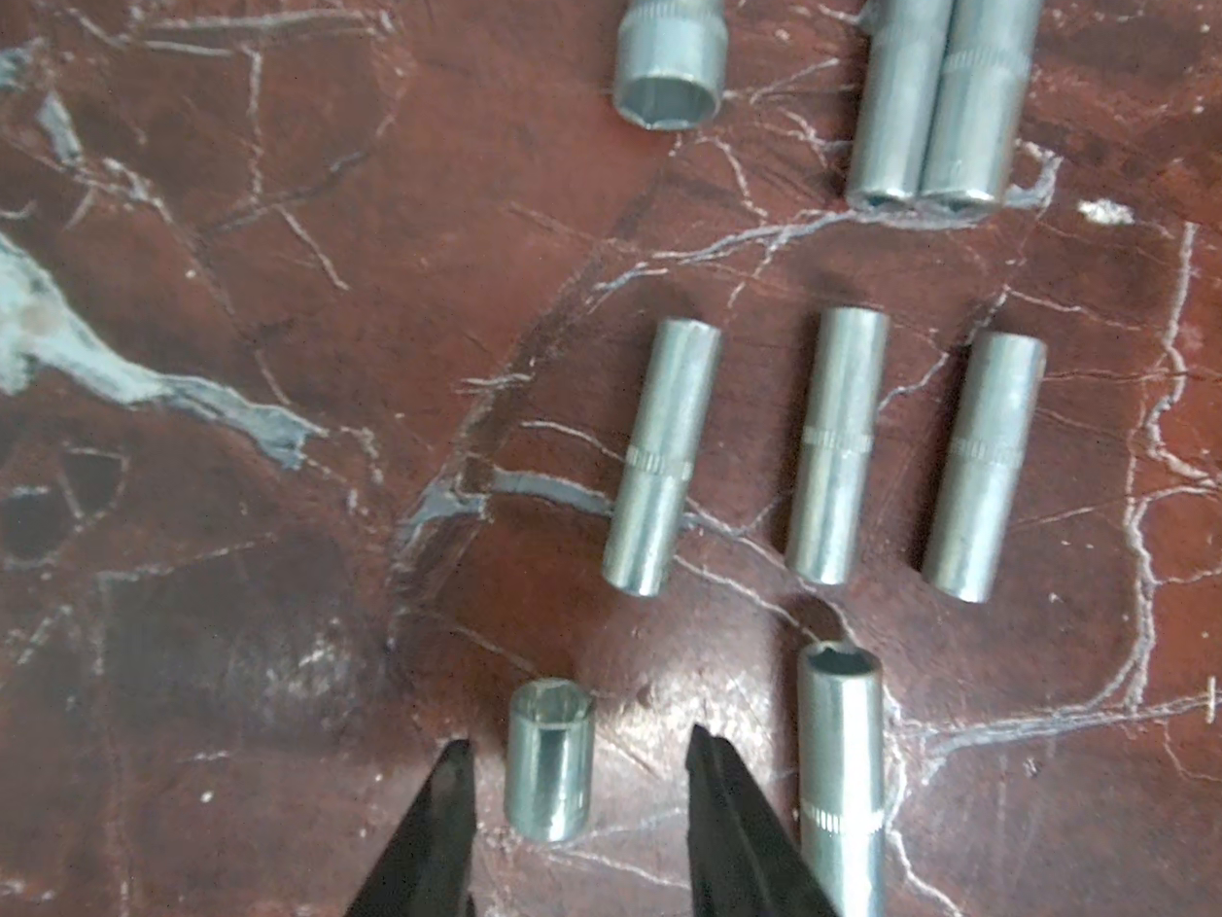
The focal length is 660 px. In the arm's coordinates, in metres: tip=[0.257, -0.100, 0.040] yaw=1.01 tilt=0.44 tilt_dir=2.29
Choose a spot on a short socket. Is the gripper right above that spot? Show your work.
Short socket: at (675, 39)
Spot straight below the gripper: (571, 698)
Gap right in the picture ≈ 0.016 m
Gap up in the picture ≈ 0.101 m
Picture right, in the arm's axes = (cos(yaw), sin(yaw)) = (cos(1.01), sin(1.01)) = (0.532, 0.847)
Picture up, in the arm's axes = (-sin(yaw), cos(yaw)) = (-0.847, 0.532)
Move = gap right × picture right + gap up × picture up = 0.016 × (0.532, 0.847) + 0.101 × (-0.847, 0.532) = (-0.077, 0.067) m
Target = tip + move = (0.257, -0.100) + (-0.077, 0.067) = (0.180, -0.033) m
Distance to move = √((-0.077)² + 0.067²) = 0.102 m
Lined up (within 0.02 m)? 0.102 ≥ 0.02, so no
